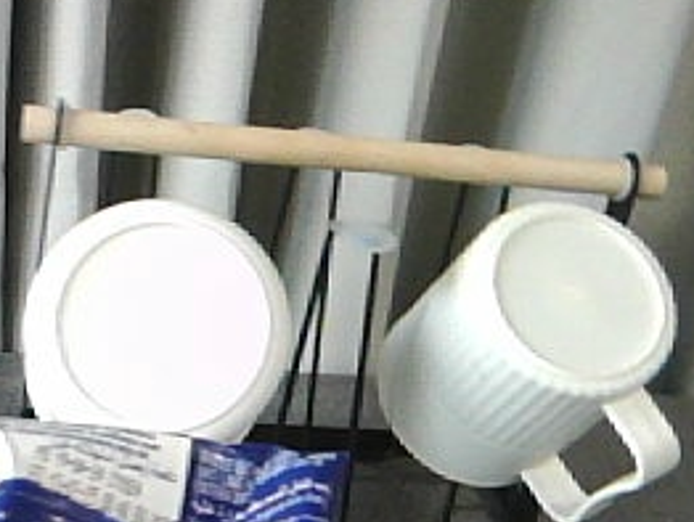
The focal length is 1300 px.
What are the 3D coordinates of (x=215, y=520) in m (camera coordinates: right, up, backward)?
(-0.021, -0.042, -0.211)

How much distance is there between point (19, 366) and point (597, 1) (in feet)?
1.082

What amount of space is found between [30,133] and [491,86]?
284 mm

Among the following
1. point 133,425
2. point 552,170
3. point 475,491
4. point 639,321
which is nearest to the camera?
point 133,425

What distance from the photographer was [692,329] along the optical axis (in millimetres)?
747

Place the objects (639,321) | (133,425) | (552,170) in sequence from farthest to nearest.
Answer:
(552,170) → (639,321) → (133,425)

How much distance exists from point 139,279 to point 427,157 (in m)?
0.130

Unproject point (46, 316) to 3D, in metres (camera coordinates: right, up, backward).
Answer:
(-0.095, -0.017, -0.405)

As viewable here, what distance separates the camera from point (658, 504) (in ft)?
2.059

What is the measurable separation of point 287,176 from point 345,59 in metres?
0.062

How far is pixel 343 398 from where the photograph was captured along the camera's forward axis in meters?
0.641

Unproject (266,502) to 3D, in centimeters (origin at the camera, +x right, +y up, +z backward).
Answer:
(-1.3, -4.0, -21.3)

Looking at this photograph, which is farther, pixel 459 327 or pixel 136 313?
pixel 459 327

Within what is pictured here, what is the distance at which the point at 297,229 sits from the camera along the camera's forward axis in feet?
2.086

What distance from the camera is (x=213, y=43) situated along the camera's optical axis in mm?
600

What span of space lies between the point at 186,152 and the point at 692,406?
36.9 cm

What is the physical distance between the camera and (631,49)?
634mm

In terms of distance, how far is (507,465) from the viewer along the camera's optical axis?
0.488 m

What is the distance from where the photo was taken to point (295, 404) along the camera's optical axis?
0.627 meters

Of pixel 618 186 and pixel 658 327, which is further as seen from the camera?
pixel 618 186

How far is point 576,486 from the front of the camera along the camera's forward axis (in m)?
0.505

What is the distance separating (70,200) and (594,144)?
255mm

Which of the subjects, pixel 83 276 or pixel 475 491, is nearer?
pixel 83 276
